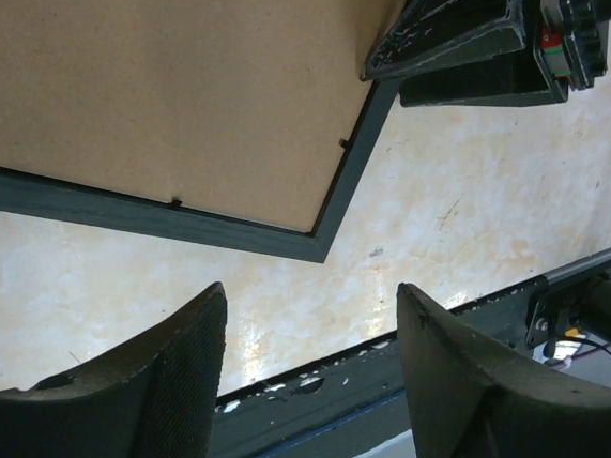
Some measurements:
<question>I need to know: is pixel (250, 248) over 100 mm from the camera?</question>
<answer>Yes</answer>
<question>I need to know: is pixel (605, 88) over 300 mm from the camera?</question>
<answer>Yes</answer>
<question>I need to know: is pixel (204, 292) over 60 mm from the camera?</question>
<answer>Yes</answer>
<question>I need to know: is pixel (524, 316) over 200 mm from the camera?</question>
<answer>Yes</answer>
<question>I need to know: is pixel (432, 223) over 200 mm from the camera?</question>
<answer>Yes</answer>
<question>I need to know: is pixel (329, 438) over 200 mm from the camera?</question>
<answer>Yes</answer>
